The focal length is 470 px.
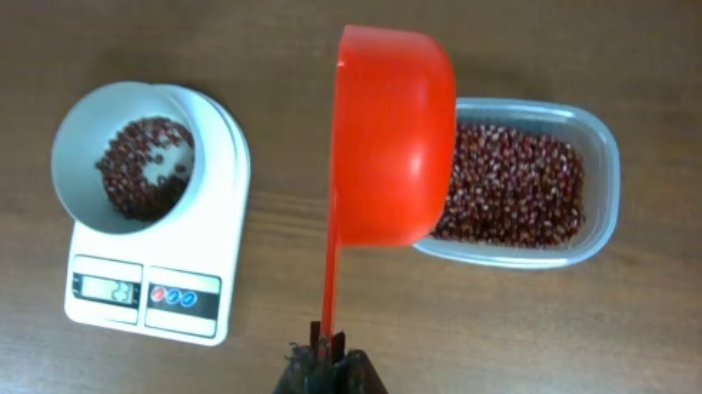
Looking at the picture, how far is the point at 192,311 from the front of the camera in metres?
0.401

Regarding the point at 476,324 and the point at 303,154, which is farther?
the point at 303,154

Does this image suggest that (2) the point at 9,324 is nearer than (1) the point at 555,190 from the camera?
No

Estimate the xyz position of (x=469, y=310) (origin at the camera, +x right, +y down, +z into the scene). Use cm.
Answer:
(10.1, 9.7, 39.9)

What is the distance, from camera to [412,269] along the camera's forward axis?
407 mm

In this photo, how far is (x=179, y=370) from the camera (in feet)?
1.358

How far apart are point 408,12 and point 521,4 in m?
0.102

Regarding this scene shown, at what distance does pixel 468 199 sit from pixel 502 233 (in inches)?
1.45

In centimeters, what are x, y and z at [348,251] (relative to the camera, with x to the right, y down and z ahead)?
(-0.3, 4.9, 41.4)

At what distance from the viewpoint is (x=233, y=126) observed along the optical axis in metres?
0.410

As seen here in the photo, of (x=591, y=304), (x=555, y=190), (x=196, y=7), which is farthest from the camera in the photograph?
(x=196, y=7)

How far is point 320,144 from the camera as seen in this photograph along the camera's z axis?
1.405 feet

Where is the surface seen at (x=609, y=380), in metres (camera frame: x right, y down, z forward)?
(0.212, 0.151, 0.383)

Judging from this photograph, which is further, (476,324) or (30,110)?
(30,110)

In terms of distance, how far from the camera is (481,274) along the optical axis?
1.317ft

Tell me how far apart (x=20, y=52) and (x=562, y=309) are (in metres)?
0.579

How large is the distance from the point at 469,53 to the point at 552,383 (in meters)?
0.295

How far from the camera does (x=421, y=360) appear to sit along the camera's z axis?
397 mm

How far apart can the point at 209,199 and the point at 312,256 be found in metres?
0.103

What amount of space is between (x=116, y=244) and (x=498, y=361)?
348 mm

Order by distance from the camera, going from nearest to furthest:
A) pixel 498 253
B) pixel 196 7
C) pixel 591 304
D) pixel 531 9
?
pixel 498 253, pixel 591 304, pixel 531 9, pixel 196 7

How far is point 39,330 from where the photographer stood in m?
0.430

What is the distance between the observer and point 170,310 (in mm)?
403
